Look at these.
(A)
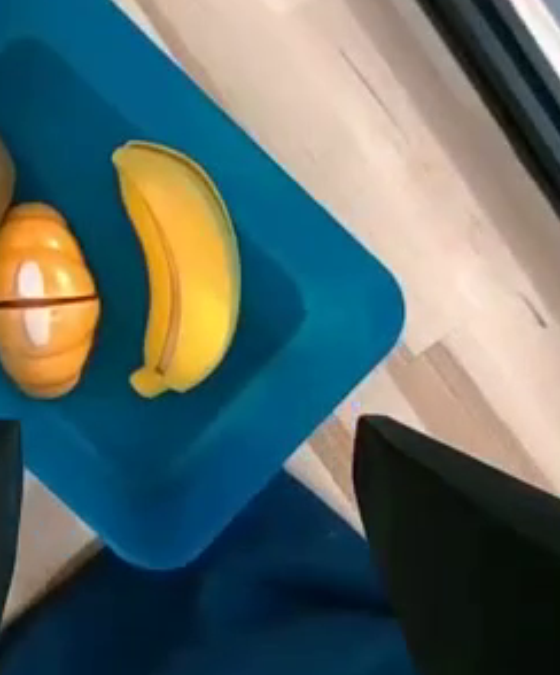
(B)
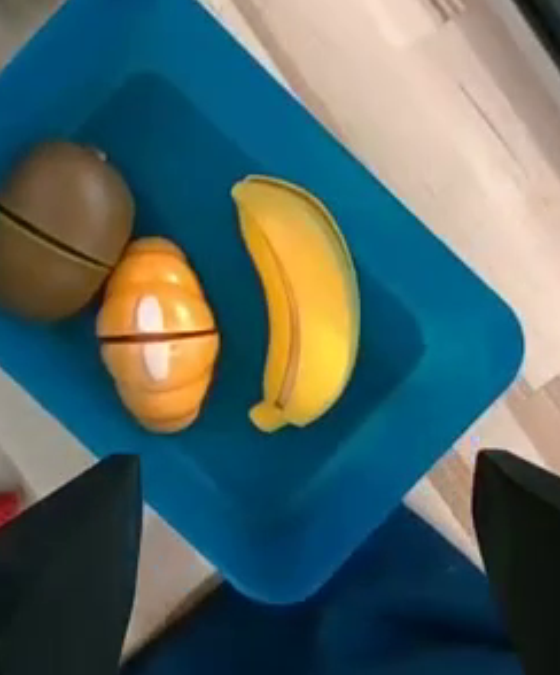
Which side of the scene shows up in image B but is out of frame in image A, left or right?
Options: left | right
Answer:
left
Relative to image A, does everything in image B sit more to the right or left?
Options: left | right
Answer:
right
